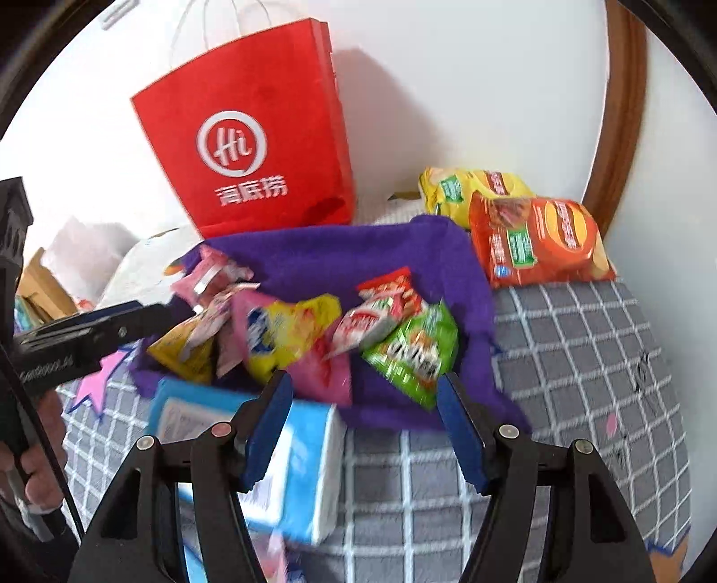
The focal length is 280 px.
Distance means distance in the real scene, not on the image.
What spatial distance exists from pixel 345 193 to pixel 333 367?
0.671 feet

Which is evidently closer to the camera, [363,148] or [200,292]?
[200,292]

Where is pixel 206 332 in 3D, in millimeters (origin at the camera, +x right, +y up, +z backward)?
(-138, -24, -212)

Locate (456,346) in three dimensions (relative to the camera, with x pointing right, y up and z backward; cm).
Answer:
(7.1, -3.2, -20.3)

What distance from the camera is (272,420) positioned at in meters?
0.087

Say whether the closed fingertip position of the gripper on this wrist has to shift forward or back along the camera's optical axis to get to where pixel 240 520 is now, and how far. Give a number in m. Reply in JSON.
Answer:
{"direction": "back", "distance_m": 0.086}

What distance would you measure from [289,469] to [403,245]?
24.5 cm

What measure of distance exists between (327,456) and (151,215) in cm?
57.1

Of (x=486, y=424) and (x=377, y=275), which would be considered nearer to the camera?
(x=486, y=424)

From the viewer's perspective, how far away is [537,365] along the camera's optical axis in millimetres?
211

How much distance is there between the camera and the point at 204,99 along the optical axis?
18.7cm

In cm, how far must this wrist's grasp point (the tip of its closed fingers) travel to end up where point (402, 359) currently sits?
8.6

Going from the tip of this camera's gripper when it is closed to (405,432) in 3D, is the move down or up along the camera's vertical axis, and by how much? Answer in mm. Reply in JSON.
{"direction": "down", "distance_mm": 62}

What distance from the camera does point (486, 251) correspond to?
0.848ft

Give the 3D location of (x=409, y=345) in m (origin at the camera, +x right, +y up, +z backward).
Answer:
(0.035, -0.031, -0.209)

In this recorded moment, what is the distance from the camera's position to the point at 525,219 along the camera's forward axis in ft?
0.823

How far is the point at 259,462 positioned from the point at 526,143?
50.6cm

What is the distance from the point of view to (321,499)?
0.126 meters

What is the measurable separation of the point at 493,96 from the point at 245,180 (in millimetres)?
364

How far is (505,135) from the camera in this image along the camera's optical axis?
33.2cm

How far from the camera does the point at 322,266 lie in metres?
0.308

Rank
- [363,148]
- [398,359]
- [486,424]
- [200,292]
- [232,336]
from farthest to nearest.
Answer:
[363,148], [200,292], [232,336], [398,359], [486,424]

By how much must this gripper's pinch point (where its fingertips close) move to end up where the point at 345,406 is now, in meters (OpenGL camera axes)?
(-0.014, -0.033, -0.052)

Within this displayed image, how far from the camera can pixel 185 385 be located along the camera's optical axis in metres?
0.175

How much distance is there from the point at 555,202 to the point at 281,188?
32.3 cm

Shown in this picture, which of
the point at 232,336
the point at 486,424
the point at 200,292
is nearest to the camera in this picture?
the point at 486,424
